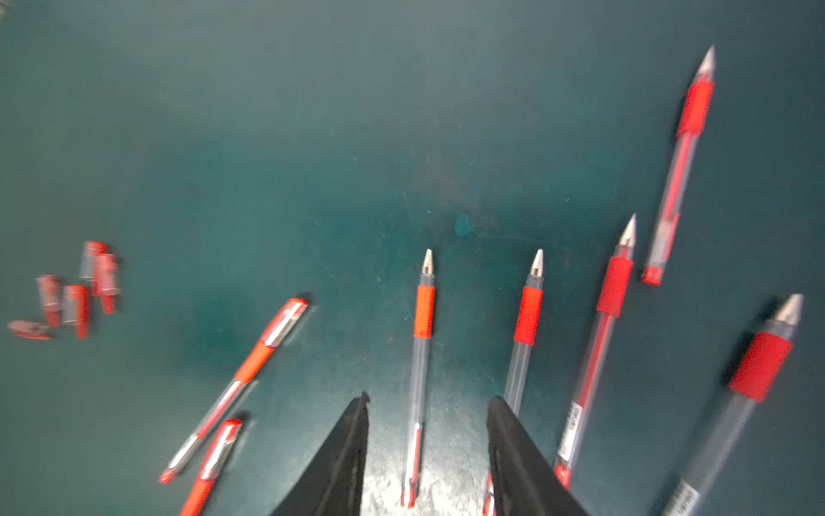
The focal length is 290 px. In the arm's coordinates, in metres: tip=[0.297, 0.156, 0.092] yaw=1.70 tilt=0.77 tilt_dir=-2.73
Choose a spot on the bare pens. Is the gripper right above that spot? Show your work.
Bare pens: pixel (423, 313)
Where the gripper would land: (460, 381)
Gap right in the picture ≈ -0.022 m
Gap up in the picture ≈ 0.038 m
Picture right, in the arm's axes = (cos(yaw), sin(yaw)) = (cos(1.70), sin(1.70)) = (-0.129, 0.992)
Picture up, in the arm's axes = (-sin(yaw), cos(yaw)) = (-0.992, -0.129)
Move = gap right * picture right + gap up * picture up = -0.022 * (-0.129, 0.992) + 0.038 * (-0.992, -0.129) = (-0.035, -0.027) m
New position = tip + move = (0.297, 0.156) + (-0.035, -0.027) = (0.262, 0.129) m
Distance to move = sqrt((-0.035)^2 + (-0.027)^2) = 0.044 m
Lined up (within 0.02 m)? 0.044 >= 0.02, so no
